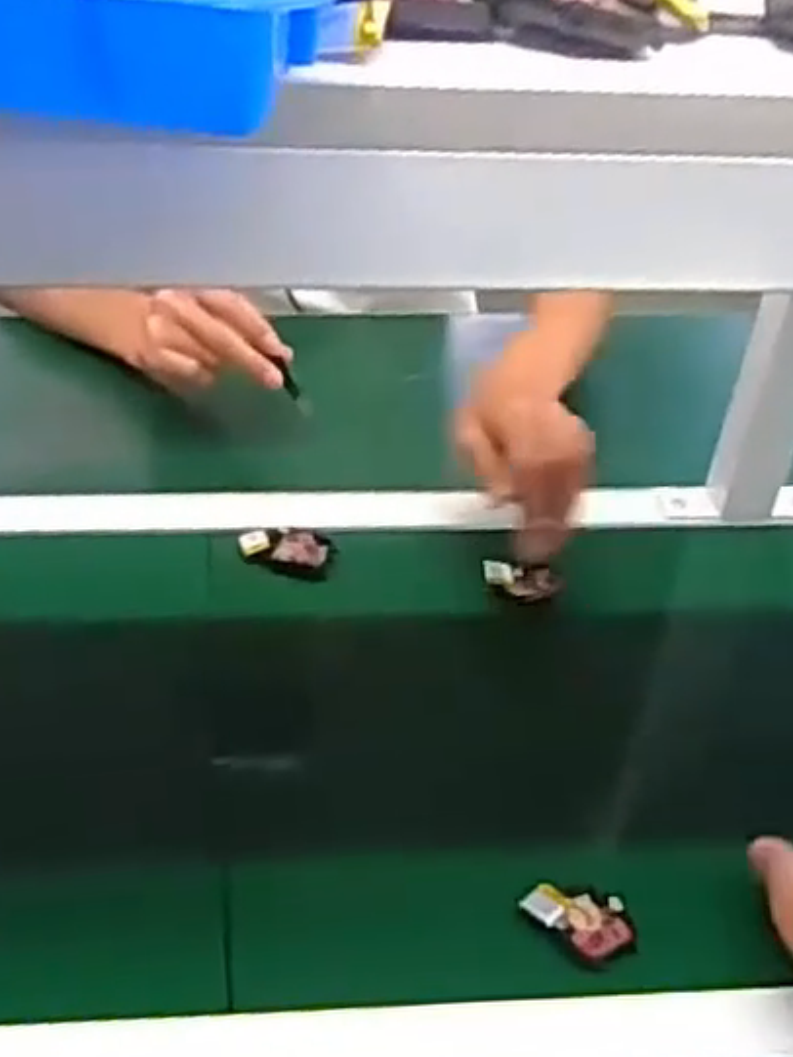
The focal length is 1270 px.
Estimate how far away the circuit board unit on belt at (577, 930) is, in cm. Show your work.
Edges: (539, 883), (629, 955)
Actual size ≈ 6.0 cm
Apparent size = sqrt((629 - 539)^2 + (955 - 883)^2) = 115 px
Distance = focal length * actual size / apparent size = 1270 * 6.0 / 115 = 66.3 cm
